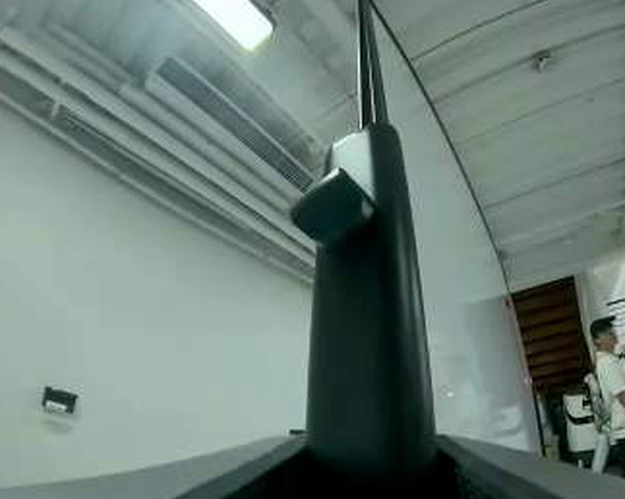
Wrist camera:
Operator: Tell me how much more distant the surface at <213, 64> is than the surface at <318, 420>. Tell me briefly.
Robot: Just about 1.49 meters.
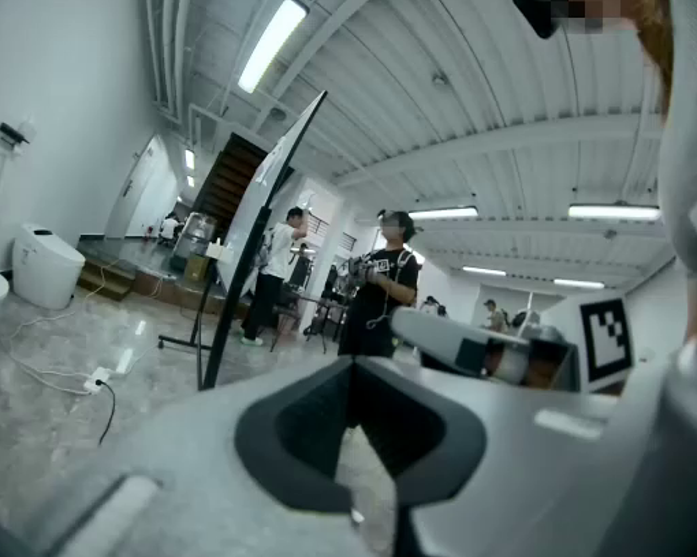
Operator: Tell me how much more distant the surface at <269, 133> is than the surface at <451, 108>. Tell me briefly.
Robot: Just about 1.07 meters.
